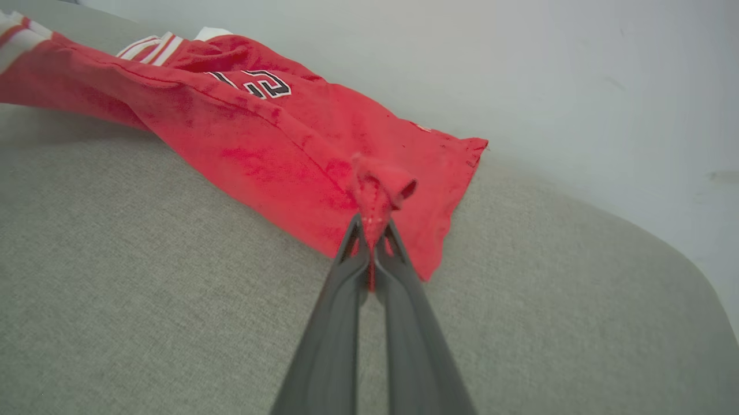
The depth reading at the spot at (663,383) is 0.198 metres.
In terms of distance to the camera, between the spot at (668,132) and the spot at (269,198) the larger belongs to the spot at (668,132).
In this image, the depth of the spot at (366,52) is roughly 0.455 metres.
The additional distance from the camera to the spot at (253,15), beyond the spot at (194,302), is 0.321 metres.
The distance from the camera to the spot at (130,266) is 0.186 metres.
